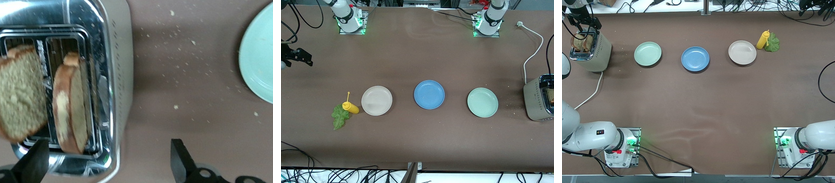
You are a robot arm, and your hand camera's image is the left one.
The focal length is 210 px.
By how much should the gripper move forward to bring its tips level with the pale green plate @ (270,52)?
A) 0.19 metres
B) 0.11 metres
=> A) 0.19 metres
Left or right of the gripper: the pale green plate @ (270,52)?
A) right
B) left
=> A) right
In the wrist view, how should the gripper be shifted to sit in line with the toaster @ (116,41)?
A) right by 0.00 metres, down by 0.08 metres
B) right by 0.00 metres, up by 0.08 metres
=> B) right by 0.00 metres, up by 0.08 metres
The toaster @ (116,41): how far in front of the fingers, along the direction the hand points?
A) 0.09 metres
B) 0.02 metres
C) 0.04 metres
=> A) 0.09 metres
